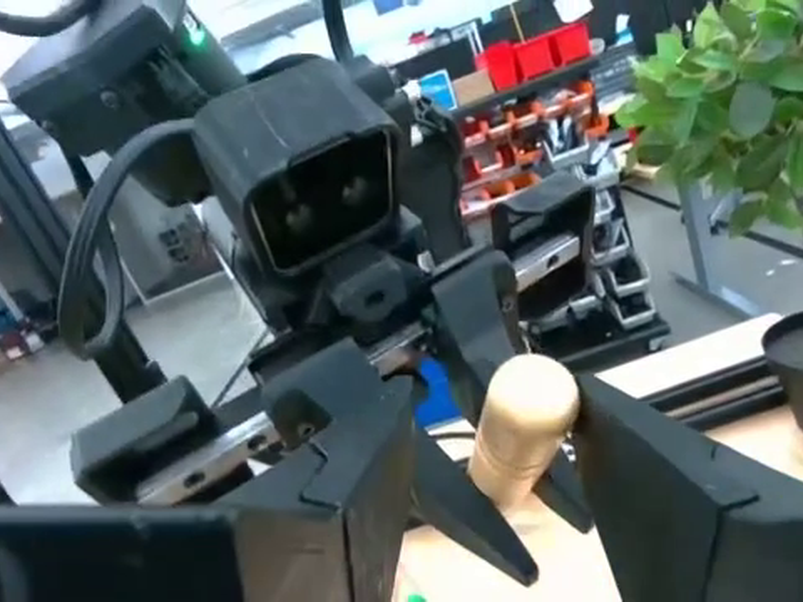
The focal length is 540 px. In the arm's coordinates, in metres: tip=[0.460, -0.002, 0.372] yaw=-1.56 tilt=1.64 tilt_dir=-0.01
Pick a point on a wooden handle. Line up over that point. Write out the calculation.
Wooden handle: at (532, 395)
Spot straight below the gripper: (505, 436)
Offset right in the image ≈ 0.008 m
Offset up in the image ≈ -0.009 m (measured in the arm's xy plane; from this camera angle, the point appears above the landing spot)
Image right, in the arm's axes = (cos(yaw), sin(yaw)) = (cos(-1.56), sin(-1.56)) = (0.011, -1.000)
Image up, in the arm's axes = (-sin(yaw), cos(yaw)) = (1.000, 0.011)
Move = offset right · image right + offset up · image up = 0.008 · (0.011, -1.000) + (-0.009) · (1.000, 0.011) = (-0.009, -0.008) m
New position = tip + move = (0.460, -0.002) + (-0.009, -0.008) = (0.451, -0.010) m
Distance to move = √((-0.009)² + (-0.008)²) = 0.012 m
Lined up before moving (within 0.02 m)? 0.012 < 0.02, so yes
